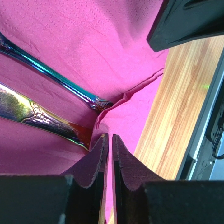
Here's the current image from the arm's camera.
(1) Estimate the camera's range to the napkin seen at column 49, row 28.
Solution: 113 mm
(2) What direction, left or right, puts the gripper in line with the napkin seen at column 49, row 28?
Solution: left
